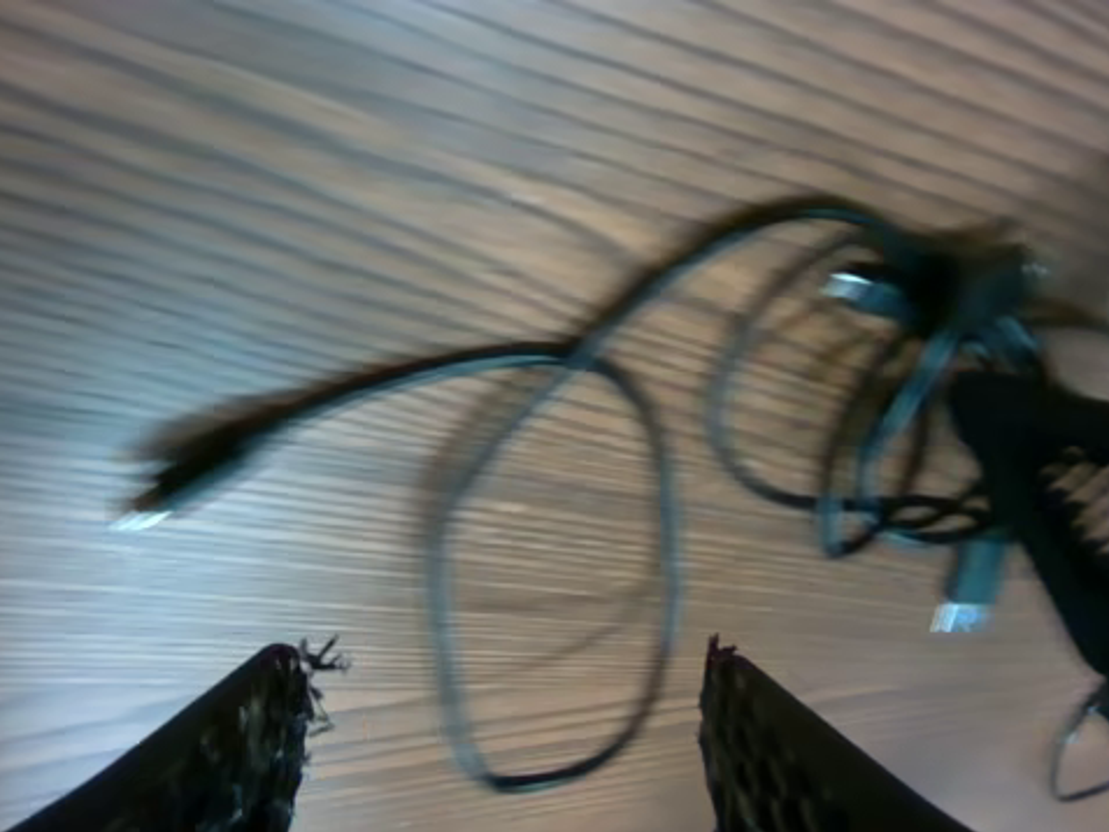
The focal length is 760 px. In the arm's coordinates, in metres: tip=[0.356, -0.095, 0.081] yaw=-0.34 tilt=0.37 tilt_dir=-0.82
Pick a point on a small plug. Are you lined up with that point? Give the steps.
Small plug: at (972, 582)
Where the gripper would land: (375, 343)
Gap right in the picture ~ 0.166 m
Gap up in the picture ~ -0.089 m
Picture right, in the arm's axes = (cos(yaw), sin(yaw)) = (cos(-0.34), sin(-0.34)) = (0.943, -0.333)
Picture up, in the arm's axes = (-sin(yaw), cos(yaw)) = (0.333, 0.943)
Move = gap right * picture right + gap up * picture up = 0.166 * (0.943, -0.333) + (-0.089) * (0.333, 0.943) = (0.127, -0.139) m
Target = tip + move = (0.356, -0.095) + (0.127, -0.139) = (0.483, -0.234) m
Distance to move = sqrt(0.127**2 + (-0.139)**2) = 0.188 m
Lined up (within 0.02 m)? 0.188 >= 0.02, so no
